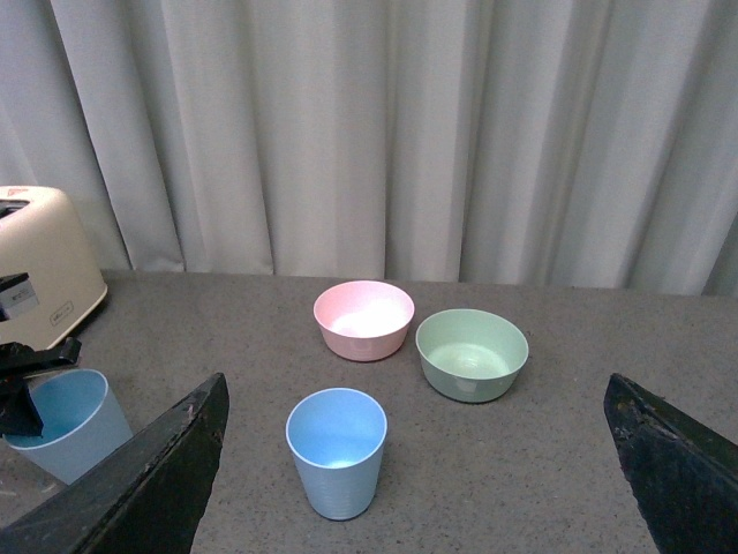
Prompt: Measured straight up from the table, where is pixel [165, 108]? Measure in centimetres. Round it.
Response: 24 cm

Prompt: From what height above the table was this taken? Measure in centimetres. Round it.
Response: 35 cm

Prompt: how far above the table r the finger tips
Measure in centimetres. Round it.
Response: 28 cm

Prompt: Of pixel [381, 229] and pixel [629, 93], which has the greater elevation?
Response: pixel [629, 93]

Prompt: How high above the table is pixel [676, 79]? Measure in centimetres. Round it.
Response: 28 cm

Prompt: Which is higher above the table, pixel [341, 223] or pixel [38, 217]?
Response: pixel [38, 217]

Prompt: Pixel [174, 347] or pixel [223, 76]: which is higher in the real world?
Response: pixel [223, 76]

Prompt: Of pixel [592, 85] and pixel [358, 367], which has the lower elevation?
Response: pixel [358, 367]

